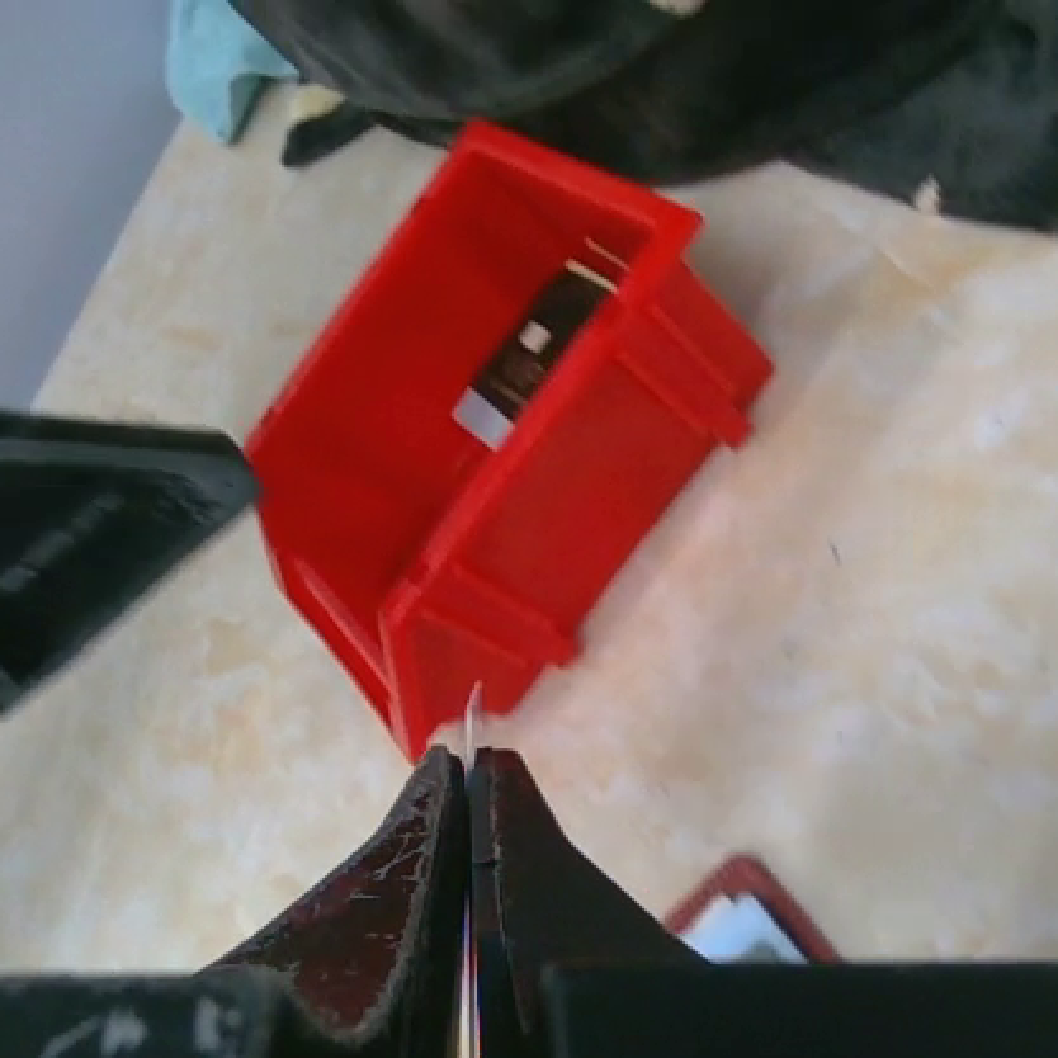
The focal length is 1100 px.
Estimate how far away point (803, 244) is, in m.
0.36
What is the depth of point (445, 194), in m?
0.37
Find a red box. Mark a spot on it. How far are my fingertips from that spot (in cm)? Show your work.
Where the fingertips would meet: at (478, 768), depth ~ 14.9 cm
Red box: at (450, 544), depth ~ 30.4 cm
Ahead = object depth - fingertip depth = 30.4 - 14.9 = 15.5 cm
Right of the fingertips ~ -1.2 cm
Down from the fingertips ~ -4.0 cm
Distance = sqrt(ahead**2 + right**2 + down**2) = sqrt(15.5**2 + (-1.2)**2 + (-4.0)**2) = 16.1 cm
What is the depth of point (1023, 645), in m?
0.28
